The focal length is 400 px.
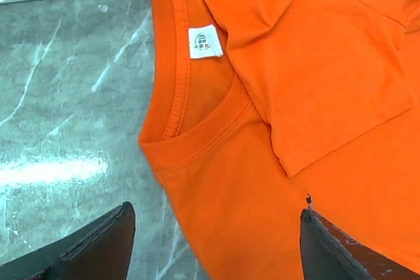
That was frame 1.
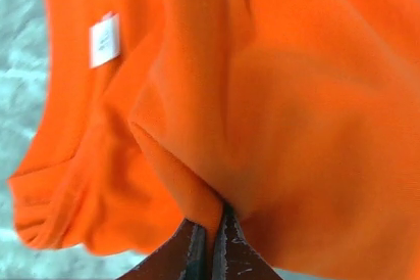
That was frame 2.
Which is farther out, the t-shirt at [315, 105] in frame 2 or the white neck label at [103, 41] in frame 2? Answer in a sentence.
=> I'd go with the white neck label.
